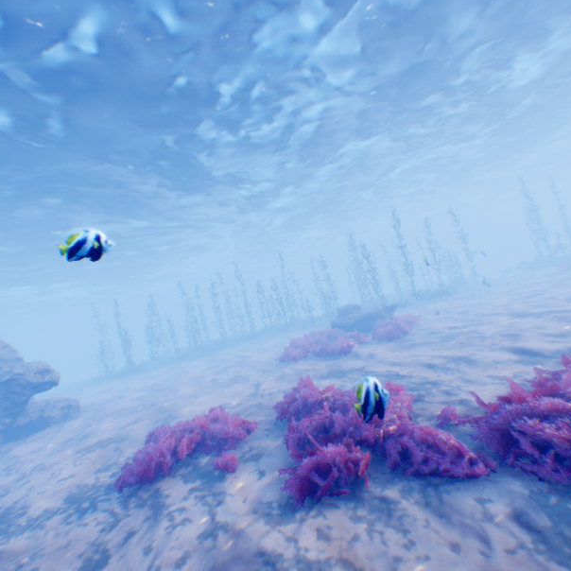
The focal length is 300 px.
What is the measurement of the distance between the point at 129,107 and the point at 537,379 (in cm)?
1657

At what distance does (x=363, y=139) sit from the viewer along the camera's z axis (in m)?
21.9

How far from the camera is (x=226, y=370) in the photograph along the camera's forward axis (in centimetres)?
1636

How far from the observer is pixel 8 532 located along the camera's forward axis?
206 inches

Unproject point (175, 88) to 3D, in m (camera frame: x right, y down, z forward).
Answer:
(-4.72, -8.42, 12.77)

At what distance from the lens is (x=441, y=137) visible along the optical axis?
25.1 metres

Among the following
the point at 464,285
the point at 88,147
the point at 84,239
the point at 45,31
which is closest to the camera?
the point at 84,239

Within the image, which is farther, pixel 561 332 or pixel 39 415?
pixel 39 415

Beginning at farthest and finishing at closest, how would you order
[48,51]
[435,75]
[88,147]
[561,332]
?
[435,75], [88,147], [48,51], [561,332]

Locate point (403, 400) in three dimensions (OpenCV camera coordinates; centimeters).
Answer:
(218, 214, 569)

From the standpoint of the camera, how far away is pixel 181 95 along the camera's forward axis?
13.3 m

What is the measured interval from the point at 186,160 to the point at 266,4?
9.97 metres

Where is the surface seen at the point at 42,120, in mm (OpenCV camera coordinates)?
(-10304, -6978, 12540)

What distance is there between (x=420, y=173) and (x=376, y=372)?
100 ft

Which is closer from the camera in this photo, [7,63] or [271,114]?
[7,63]

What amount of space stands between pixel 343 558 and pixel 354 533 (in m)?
0.32

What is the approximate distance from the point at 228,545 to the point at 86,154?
18.2m

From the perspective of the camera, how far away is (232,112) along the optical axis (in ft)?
50.1

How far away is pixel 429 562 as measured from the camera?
2821mm

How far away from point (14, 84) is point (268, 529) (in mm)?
15610

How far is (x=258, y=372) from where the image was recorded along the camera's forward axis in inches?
536

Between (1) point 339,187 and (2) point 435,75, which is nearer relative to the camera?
(2) point 435,75

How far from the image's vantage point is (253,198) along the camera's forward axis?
1080 inches
